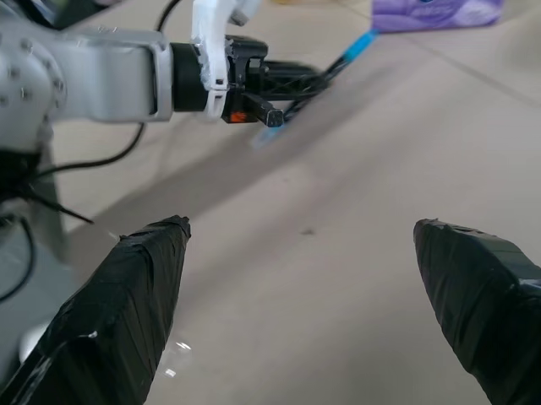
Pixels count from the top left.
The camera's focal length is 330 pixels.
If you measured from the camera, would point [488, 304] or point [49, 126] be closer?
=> Point [488, 304].
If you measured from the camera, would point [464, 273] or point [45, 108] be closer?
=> Point [464, 273].
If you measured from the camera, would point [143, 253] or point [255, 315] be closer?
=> Point [143, 253].
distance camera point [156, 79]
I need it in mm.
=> 226 mm.
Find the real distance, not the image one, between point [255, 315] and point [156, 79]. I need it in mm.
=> 172 mm.
